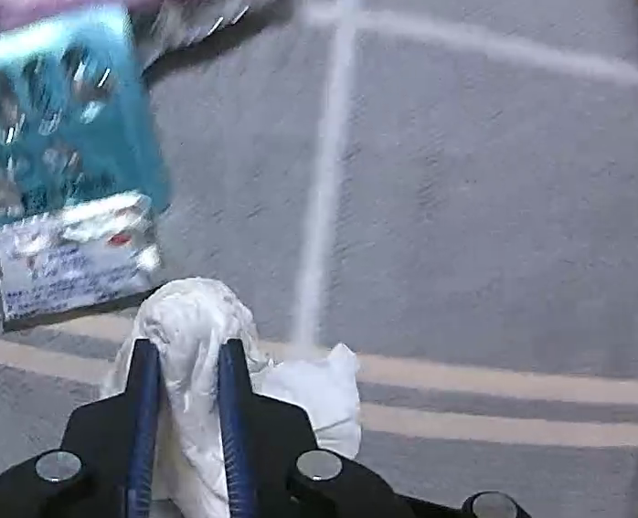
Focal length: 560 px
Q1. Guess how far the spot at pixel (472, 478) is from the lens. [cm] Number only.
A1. 17.0

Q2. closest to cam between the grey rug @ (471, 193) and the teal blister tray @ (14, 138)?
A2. teal blister tray

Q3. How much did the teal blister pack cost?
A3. I can't tell its price from the photo.

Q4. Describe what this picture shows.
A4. A black gripper with blue-lined jaws is at a crumpled white tissue on a grey cloth surface with pale stripes, with a teal blister pack and shiny foil packaging at the upper left.

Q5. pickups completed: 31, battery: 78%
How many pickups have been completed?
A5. 31 pickups have been completed.

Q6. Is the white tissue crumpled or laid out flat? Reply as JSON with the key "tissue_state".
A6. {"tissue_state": "crumpled"}

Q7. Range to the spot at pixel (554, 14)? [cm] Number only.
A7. 19.3

